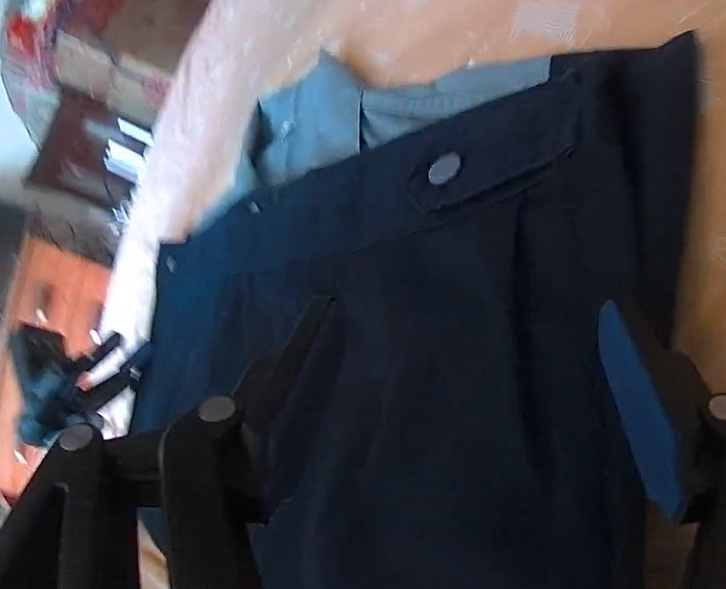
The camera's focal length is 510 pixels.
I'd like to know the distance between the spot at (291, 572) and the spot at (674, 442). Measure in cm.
20.6 centimetres
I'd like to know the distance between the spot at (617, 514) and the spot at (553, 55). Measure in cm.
17.2 centimetres
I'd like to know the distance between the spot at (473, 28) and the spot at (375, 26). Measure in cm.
11.3 centimetres
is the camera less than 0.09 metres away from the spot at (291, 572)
no
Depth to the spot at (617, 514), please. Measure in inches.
4.5 inches
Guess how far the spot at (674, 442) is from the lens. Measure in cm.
6.6 centimetres
